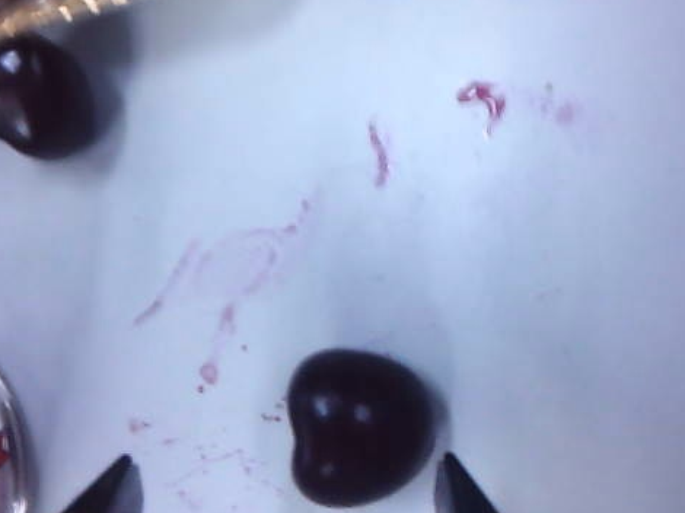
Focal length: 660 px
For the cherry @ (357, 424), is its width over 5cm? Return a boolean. false
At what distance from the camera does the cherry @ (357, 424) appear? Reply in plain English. The depth is 12cm.
